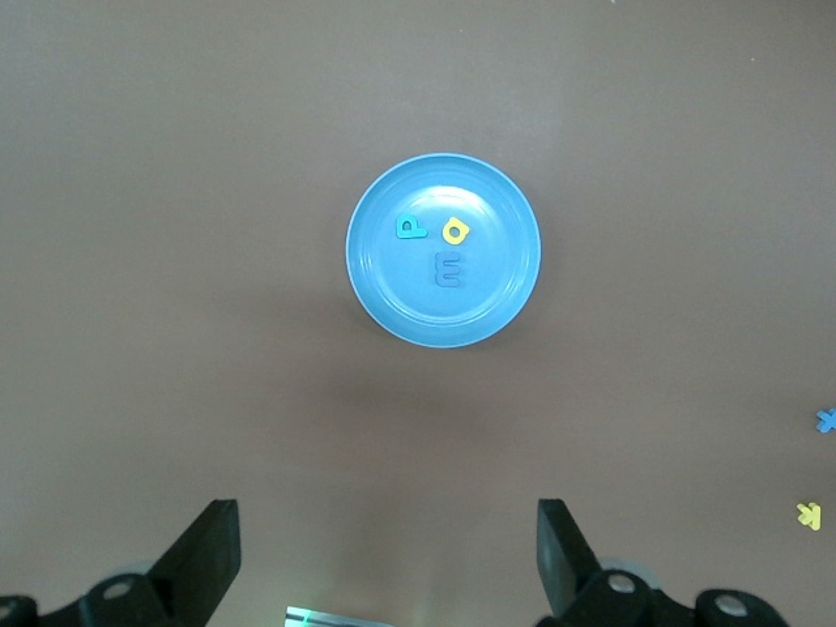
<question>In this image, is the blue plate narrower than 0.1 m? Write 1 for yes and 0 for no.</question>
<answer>0</answer>
